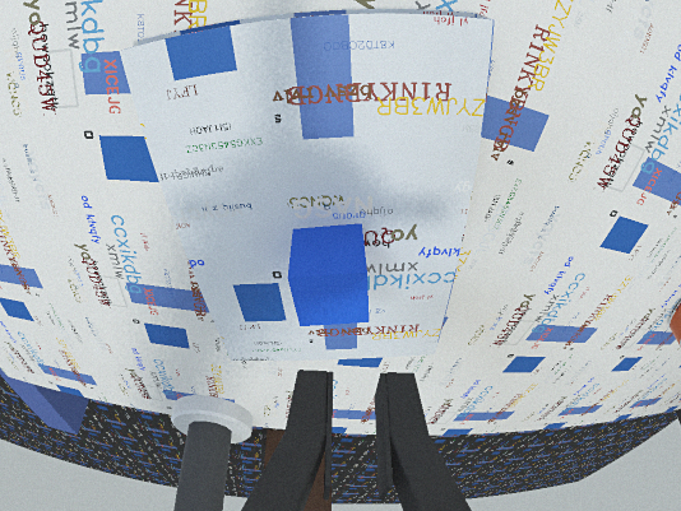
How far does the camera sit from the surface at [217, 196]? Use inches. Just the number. 7.2
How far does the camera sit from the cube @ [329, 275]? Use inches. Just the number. 6.7
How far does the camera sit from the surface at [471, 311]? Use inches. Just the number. 10.9
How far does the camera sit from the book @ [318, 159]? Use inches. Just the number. 6.7
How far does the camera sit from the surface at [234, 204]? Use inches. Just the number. 7.3
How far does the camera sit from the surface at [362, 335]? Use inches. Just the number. 10.2
